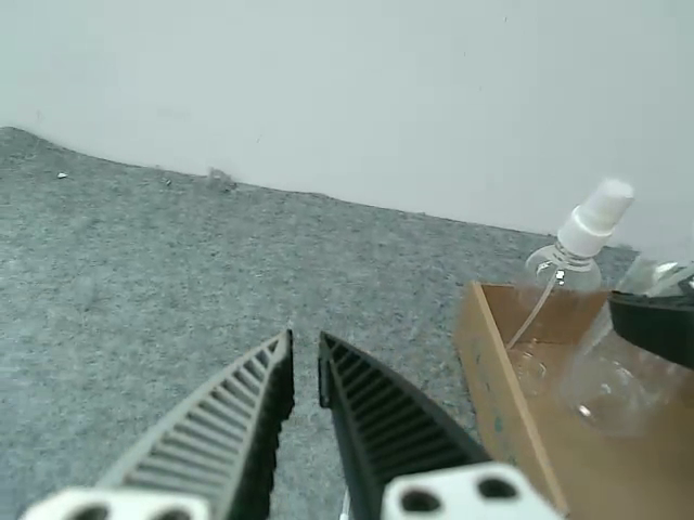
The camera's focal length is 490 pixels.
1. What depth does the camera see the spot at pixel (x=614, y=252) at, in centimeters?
about 47.2 cm
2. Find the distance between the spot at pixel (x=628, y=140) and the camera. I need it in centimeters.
about 42.6 cm
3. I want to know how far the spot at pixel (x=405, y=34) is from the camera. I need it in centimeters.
about 40.7 cm
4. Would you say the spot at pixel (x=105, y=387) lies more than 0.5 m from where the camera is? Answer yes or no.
no
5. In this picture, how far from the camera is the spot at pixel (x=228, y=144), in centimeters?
about 49.0 cm
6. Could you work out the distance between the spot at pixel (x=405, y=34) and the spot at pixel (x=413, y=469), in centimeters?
about 39.6 cm
